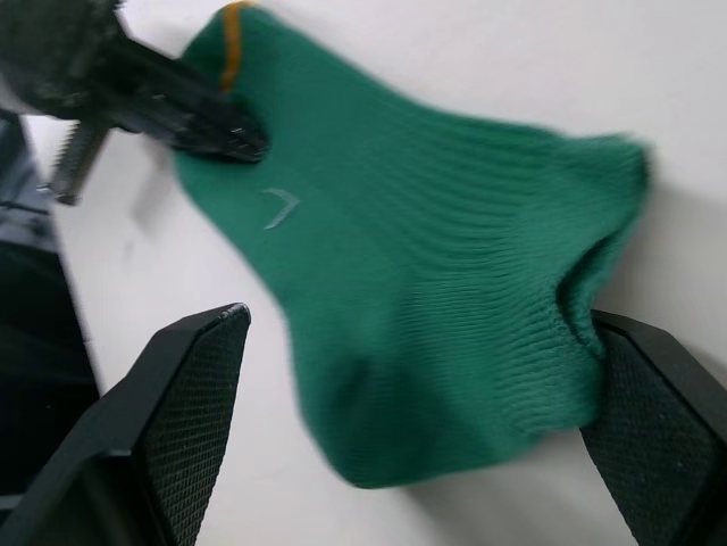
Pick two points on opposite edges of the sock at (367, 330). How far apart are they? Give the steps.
Actual size: about 9.8 cm
Edges: (323, 455), (446, 113)
Apparent size = sqrt((446 - 323)^2 + (455 - 113)^2) = 363 px
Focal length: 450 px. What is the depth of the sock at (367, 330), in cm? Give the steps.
Depth = focal length * actual size / apparent size = 450 * 9.8 / 363 = 12.1 cm
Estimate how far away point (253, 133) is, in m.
0.182
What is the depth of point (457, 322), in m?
0.103
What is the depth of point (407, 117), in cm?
13.4
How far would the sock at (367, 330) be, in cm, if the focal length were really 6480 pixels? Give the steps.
Depth = focal length * actual size / apparent size = 6480 * 9.8 / 363 = 174.9 cm
